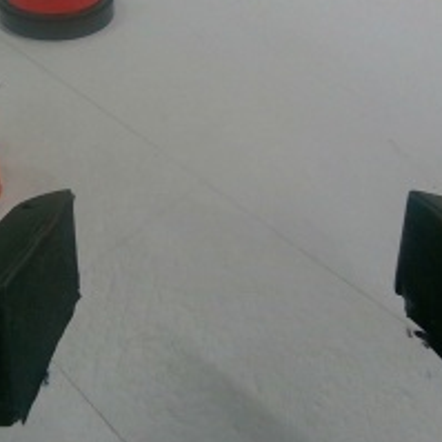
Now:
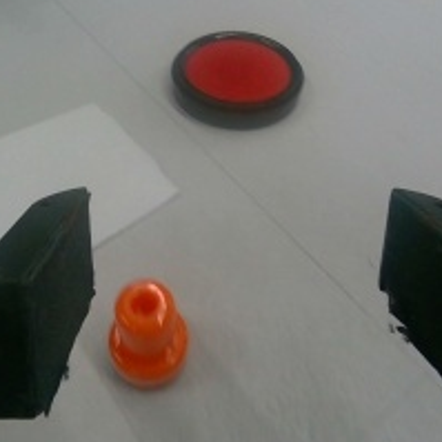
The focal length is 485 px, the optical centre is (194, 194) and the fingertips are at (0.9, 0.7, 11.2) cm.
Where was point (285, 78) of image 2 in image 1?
out of view
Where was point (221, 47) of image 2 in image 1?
out of view
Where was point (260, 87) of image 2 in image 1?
[75, 2]
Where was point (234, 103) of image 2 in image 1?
[51, 15]
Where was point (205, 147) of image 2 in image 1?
[27, 54]
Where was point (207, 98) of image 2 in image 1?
[28, 14]
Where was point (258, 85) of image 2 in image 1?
[73, 1]
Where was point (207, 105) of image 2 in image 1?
[27, 19]
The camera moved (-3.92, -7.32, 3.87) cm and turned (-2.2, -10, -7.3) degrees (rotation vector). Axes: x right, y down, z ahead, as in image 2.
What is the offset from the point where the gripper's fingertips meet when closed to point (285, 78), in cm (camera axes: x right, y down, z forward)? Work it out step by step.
Match in image 1: out of view, so can't triangulate
Depth ~ 25.0 cm
Right of the camera = (x - centre x) * depth / focal length = (285 - 194) * 25.0 / 485 = 4.7 cm
Down from the camera = (y - centre y) * depth / focal length = (78 - 194) * 25.0 / 485 = -6.0 cm
From the fingertips = (right, down, depth) - fingertips = (4.7, -6.0, 25.0) - (0.9, 0.7, 11.2) = (3.8, -6.7, 13.8) cm
Would the fingertips close on that exact spot? no
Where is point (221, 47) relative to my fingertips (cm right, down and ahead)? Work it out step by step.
Match in image 1: out of view, so can't triangulate
Depth ~ 26.6 cm
Right of the camera = (x - centre x) * depth / focal length = (221 - 194) * 26.6 / 485 = 1.5 cm
Down from the camera = (y - centre y) * depth / focal length = (47 - 194) * 26.6 / 485 = -8.1 cm
From the fingertips = (right, down, depth) - fingertips = (1.5, -8.1, 26.6) - (0.9, 0.7, 11.2) = (0.6, -8.8, 15.4) cm
Would the fingertips close on that exact spot? no
